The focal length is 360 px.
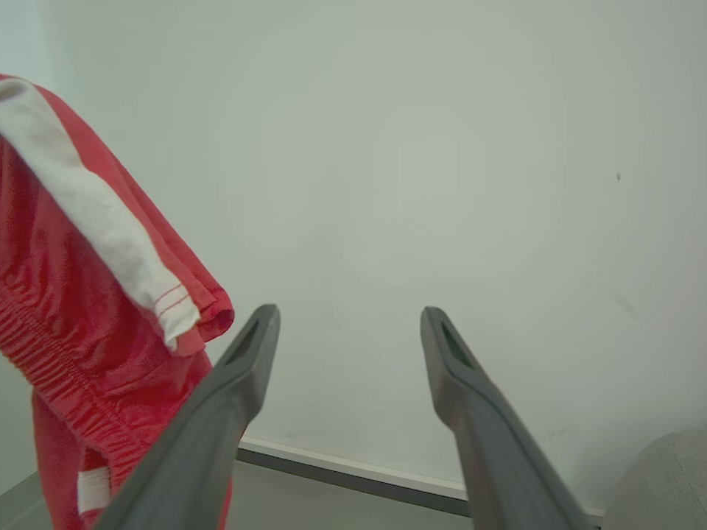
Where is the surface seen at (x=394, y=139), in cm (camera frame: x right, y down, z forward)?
(5.7, -18.2, 53.4)

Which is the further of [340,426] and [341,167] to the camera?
[340,426]

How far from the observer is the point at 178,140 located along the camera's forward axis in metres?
0.665

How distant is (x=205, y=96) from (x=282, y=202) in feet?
0.729

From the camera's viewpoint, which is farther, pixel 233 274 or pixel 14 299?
pixel 233 274

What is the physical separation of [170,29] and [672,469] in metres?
0.913

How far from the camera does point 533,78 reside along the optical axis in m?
0.458

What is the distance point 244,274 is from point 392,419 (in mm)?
393

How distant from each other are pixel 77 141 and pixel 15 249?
0.053 m

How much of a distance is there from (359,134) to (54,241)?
463mm

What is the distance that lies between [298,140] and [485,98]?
282 mm

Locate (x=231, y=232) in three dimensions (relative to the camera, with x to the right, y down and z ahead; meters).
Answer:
(-0.231, -0.061, 0.672)

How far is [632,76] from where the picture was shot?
0.422 m

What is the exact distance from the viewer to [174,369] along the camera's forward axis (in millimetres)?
161

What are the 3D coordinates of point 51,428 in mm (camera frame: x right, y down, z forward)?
(-149, 80, 164)

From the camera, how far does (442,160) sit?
1.699 feet

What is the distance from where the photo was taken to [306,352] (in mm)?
677

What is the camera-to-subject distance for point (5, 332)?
14.2 cm

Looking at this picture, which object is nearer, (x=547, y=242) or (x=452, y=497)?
(x=547, y=242)

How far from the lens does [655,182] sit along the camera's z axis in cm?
43.5

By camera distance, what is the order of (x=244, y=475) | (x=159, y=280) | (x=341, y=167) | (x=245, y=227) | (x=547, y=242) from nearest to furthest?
(x=159, y=280) < (x=547, y=242) < (x=341, y=167) < (x=245, y=227) < (x=244, y=475)

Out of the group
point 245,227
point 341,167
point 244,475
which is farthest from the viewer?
point 244,475

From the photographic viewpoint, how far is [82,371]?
0.151 metres
